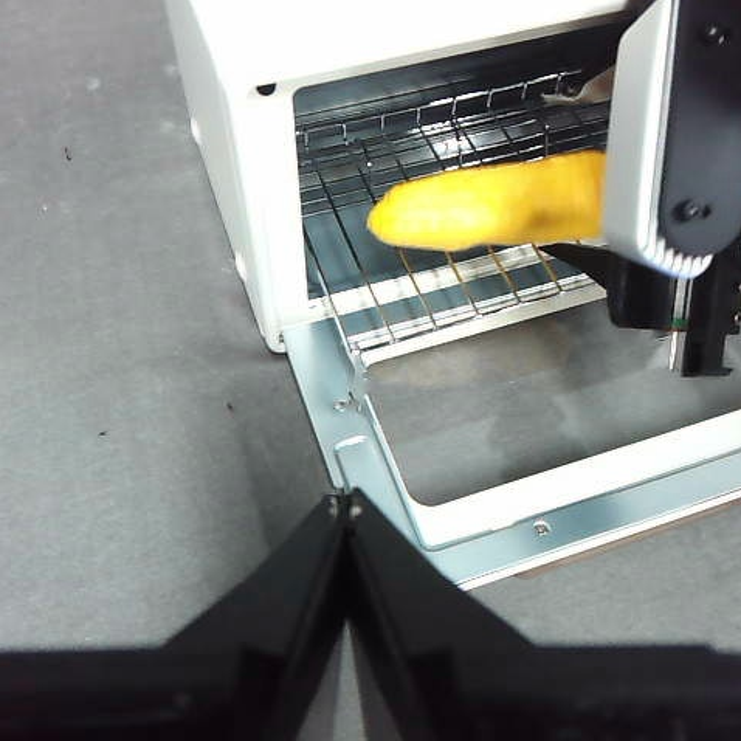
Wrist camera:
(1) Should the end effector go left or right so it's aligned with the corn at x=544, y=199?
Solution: Right.
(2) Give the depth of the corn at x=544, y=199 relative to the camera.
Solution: Approx. 26.4 cm.
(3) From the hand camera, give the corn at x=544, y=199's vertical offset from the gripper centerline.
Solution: Up: 3.8 cm.
